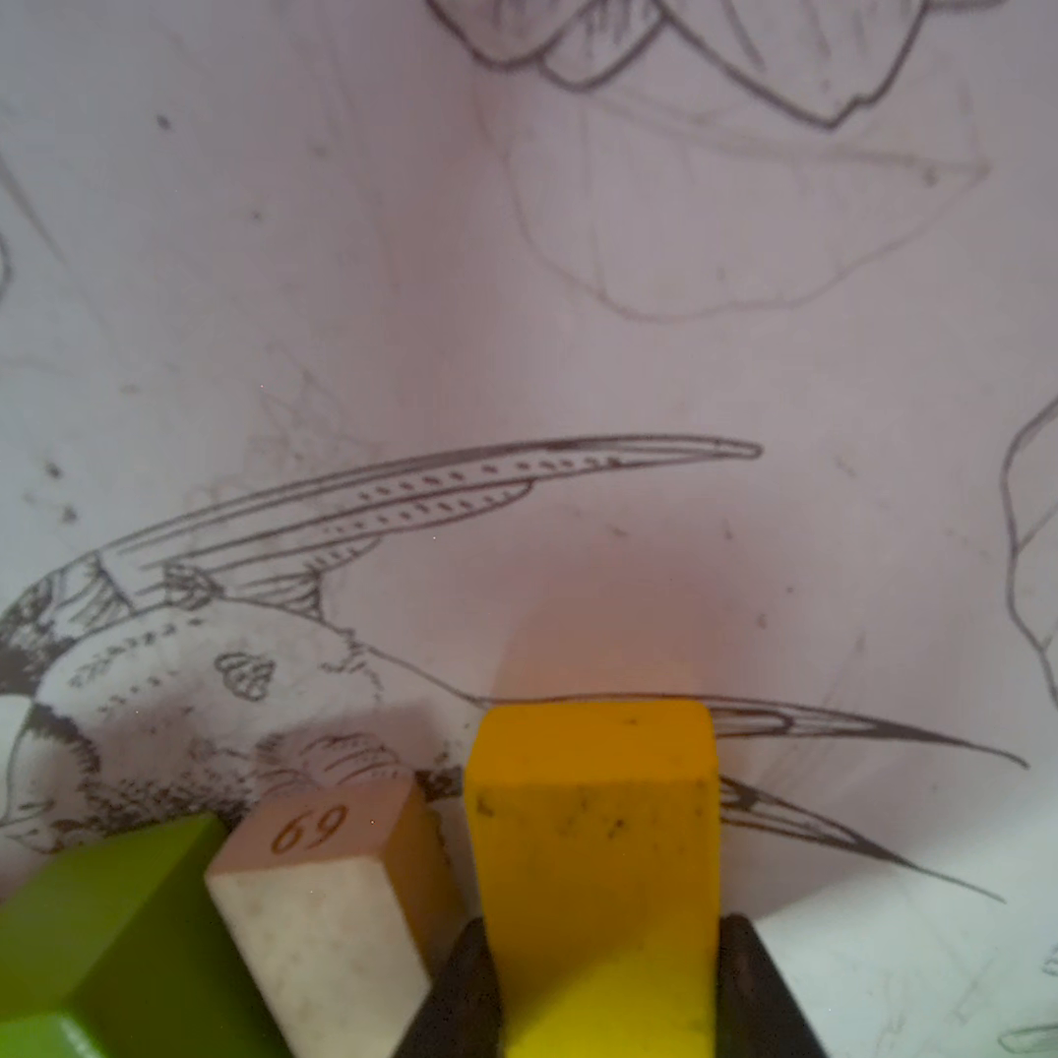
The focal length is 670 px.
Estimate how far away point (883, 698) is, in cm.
8.7
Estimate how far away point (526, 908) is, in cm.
8.2
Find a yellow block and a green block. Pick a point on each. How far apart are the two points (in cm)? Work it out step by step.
Yellow block: pixel (592, 780), depth ≈ 7.7 cm
Green block: pixel (87, 1051), depth ≈ 7.5 cm
Gap across the image ≈ 6.3 cm
Depth gap = 7.7 − 7.5 = 0.2 cm
Total distance = √(gap across the image² + depth gap²) = √(6.3² + 0.2²) = 6.3 cm
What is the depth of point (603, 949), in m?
0.084
